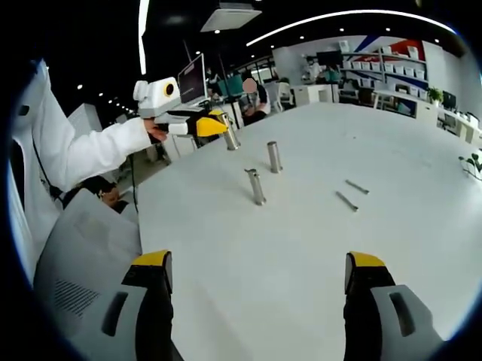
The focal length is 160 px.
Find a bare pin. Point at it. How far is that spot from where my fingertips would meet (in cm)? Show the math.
Where the fingertips would meet: at (255, 257), depth: about 12.5 cm
Bare pin: at (274, 157), depth: about 31.7 cm
Ahead = object depth - fingertip depth = 31.7 - 12.5 = 19.2 cm
Right of the fingertips: about 4.4 cm
Down from the fingertips: about -11.6 cm
Total distance = sqrt(ahead^2 + right^2 + down^2) = sqrt(19.2^2 + 4.4^2 + (-11.6)^2) = 22.9 cm
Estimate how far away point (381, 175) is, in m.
0.240
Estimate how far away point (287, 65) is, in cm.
428.6
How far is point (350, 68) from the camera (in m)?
3.211
